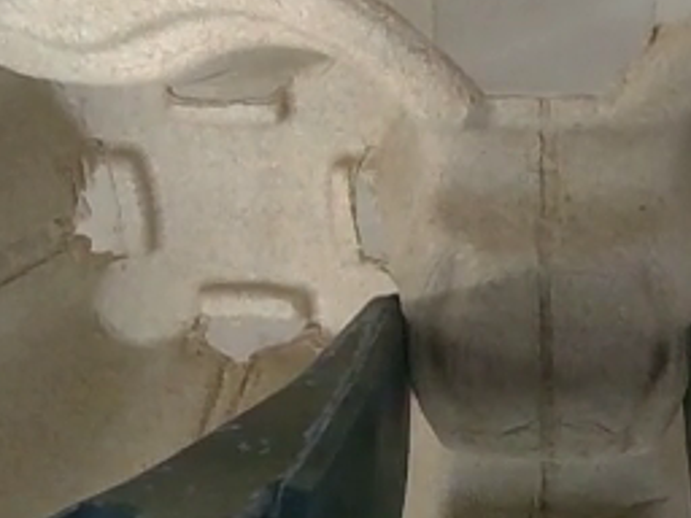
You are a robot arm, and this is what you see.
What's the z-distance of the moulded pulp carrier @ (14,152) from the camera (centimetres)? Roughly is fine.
17

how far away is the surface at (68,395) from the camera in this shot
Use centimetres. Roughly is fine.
19

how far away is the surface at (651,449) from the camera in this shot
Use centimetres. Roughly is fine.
14

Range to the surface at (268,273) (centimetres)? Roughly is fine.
18

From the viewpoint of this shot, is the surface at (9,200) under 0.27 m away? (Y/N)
Y

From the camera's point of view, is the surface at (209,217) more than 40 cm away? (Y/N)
N

